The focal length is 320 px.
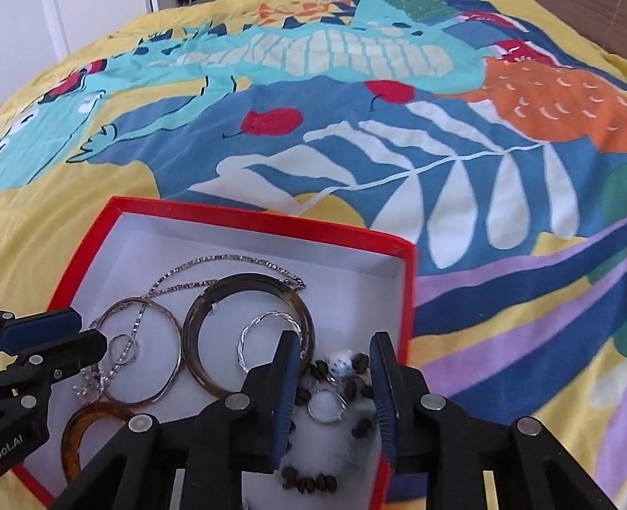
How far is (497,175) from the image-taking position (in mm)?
235

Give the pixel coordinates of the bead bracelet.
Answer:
[311, 483]

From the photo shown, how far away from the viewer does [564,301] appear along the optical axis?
0.163 m

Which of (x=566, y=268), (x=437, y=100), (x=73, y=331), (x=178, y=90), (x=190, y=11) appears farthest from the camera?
(x=190, y=11)

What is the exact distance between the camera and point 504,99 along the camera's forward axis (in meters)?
0.301

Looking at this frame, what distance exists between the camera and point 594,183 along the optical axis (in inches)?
7.83

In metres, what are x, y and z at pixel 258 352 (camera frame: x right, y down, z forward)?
(-0.031, 0.053, 0.170)

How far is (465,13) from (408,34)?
14.6cm

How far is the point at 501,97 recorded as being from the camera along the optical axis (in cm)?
30.4

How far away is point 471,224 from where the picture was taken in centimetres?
20.8

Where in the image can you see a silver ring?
(327, 406)

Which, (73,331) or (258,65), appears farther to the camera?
(258,65)

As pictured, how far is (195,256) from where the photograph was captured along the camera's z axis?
0.205 meters

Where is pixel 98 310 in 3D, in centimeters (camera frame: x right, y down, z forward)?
(-15.1, 3.8, 18.6)

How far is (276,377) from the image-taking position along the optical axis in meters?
0.086

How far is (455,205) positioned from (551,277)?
8.9cm

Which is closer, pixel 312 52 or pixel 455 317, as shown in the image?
pixel 455 317

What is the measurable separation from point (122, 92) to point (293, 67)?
0.273 metres

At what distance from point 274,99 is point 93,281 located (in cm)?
25.7

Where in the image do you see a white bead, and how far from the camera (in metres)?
[339, 364], 0.158 metres
